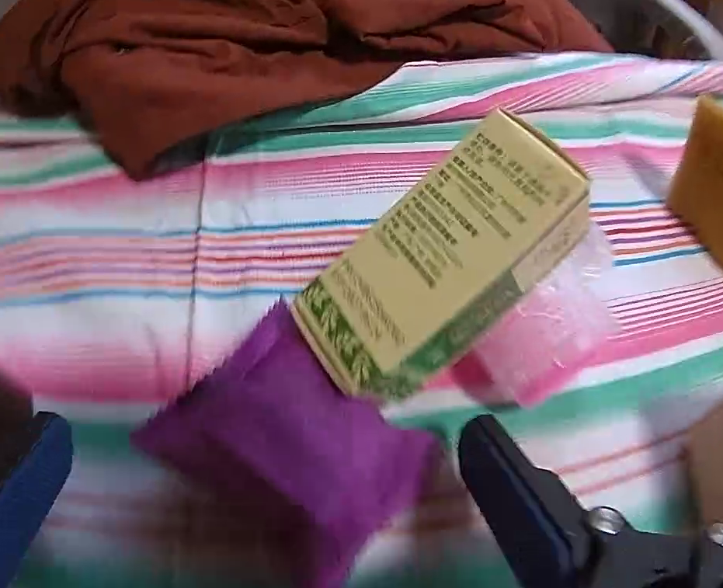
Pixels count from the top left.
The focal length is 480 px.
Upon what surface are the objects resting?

A multicoloured striped cloth.

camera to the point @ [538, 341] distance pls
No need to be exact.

120 mm

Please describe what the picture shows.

A printed carton lies against a shiny purple packet and a translucent pink item on striped fabric, with a reddish-brown cloth behind them and dark gripper fingers in the foreground.

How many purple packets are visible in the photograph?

There is one purple packet visible.

